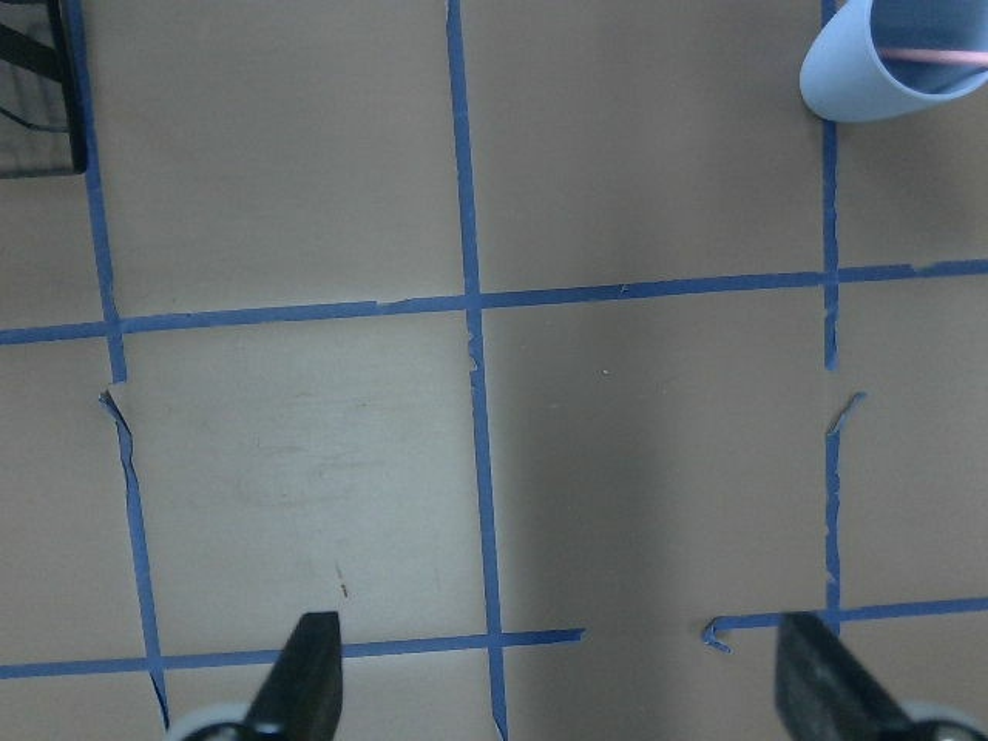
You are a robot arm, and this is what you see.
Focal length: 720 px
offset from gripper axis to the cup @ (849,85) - 18.2 cm to the right, 19.0 cm up.
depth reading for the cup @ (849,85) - 39.9 cm.
